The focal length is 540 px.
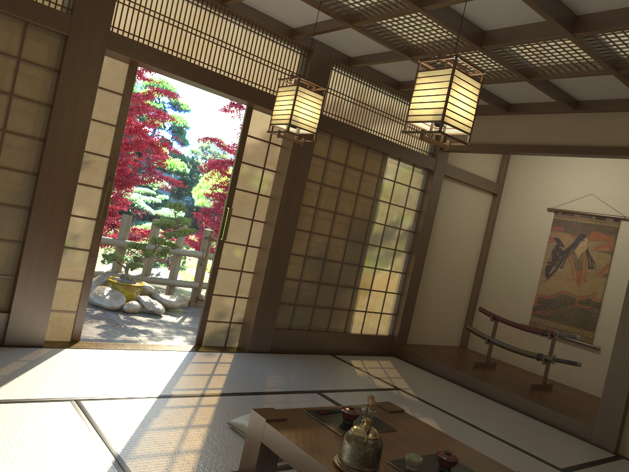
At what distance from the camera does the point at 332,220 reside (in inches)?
222

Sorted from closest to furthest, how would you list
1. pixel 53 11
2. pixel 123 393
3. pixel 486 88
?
pixel 123 393 → pixel 53 11 → pixel 486 88

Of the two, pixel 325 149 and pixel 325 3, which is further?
pixel 325 149

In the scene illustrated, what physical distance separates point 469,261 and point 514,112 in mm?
2210

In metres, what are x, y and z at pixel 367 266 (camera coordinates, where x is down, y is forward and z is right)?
(0.34, 6.05, 0.58)

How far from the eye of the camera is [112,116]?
4252mm

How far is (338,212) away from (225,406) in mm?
2614

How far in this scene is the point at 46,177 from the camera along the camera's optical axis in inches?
151

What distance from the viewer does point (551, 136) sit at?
5.40 metres

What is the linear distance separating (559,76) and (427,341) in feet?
12.0

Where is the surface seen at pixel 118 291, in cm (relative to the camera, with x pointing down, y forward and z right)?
(64, 624, -224)

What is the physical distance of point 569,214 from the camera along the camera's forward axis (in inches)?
256

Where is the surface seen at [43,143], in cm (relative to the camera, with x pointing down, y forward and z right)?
(-66, 387, -193)

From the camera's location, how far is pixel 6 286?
387cm

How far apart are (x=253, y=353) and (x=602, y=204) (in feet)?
14.1

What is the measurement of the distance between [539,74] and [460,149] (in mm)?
1665

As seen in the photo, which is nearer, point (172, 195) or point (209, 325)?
point (209, 325)

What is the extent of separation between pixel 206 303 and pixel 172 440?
2.13 metres

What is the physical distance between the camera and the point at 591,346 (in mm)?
6066

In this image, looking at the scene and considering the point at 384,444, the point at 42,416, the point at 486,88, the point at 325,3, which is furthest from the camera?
the point at 486,88

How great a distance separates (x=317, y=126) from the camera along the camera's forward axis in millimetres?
3427

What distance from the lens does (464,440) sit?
397 cm
